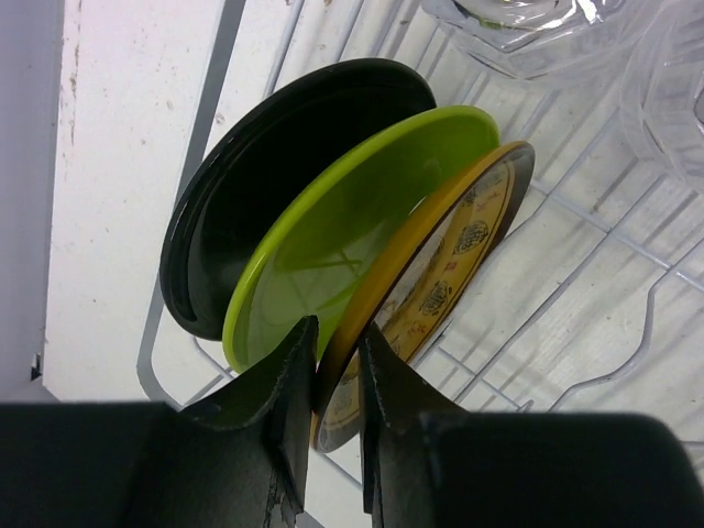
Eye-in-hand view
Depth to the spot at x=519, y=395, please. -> Approximately 0.267 metres.
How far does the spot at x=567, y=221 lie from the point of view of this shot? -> Approximately 0.220 metres.
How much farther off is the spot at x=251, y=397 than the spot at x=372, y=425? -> Approximately 0.036 metres.
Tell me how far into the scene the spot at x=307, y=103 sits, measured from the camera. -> Approximately 0.141 metres.
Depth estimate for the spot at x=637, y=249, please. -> Approximately 0.210 metres.
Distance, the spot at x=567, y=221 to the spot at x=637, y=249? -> Approximately 0.035 metres.
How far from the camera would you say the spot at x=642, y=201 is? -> Approximately 0.203 metres.
